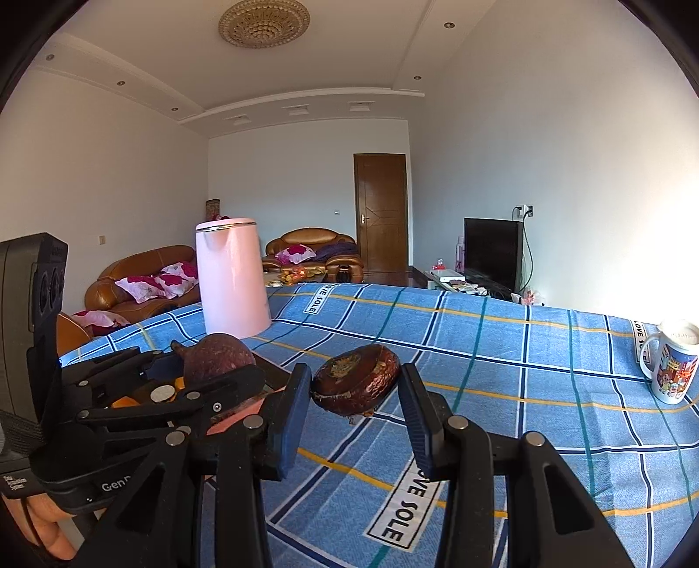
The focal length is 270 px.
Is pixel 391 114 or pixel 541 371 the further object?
pixel 391 114

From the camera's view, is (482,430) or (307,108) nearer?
(482,430)

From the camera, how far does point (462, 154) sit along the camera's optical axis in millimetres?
2189

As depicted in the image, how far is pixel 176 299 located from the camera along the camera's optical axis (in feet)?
6.745

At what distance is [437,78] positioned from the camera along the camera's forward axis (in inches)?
89.05

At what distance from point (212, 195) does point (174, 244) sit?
1364mm

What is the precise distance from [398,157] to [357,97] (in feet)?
4.382

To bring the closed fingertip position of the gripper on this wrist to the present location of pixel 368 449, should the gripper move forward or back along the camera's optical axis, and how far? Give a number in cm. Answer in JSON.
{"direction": "forward", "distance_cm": 8.5}

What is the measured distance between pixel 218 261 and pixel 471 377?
0.429 metres

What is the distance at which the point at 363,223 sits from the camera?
4359 millimetres

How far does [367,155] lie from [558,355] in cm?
448.8

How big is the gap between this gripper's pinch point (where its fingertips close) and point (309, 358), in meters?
0.264

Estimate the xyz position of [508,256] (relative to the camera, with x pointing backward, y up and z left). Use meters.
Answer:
(-1.444, 0.276, -0.961)

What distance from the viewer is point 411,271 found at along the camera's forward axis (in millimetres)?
4455

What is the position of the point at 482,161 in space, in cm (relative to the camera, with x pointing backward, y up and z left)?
(-184.3, 117.5, -109.1)

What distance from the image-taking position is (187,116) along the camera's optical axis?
2.719 meters

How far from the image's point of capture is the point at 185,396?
0.102m

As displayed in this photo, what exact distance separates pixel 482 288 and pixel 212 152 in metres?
4.684

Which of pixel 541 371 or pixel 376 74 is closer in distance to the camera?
pixel 541 371

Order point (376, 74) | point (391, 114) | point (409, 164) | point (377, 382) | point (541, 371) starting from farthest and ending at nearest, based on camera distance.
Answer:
1. point (409, 164)
2. point (391, 114)
3. point (376, 74)
4. point (541, 371)
5. point (377, 382)

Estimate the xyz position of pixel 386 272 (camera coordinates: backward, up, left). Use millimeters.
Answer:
(-4594, 491, -583)

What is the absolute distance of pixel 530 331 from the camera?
1.128ft

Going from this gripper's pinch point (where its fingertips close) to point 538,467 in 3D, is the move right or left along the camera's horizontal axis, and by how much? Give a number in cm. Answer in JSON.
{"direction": "right", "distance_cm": 5.1}

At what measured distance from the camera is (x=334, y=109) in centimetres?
339.0

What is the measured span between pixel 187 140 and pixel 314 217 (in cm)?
257.9

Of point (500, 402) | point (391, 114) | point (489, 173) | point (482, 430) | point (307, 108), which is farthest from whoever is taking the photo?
point (391, 114)

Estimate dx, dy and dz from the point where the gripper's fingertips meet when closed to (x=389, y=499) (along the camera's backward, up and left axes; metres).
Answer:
(-0.032, -0.114, -0.027)
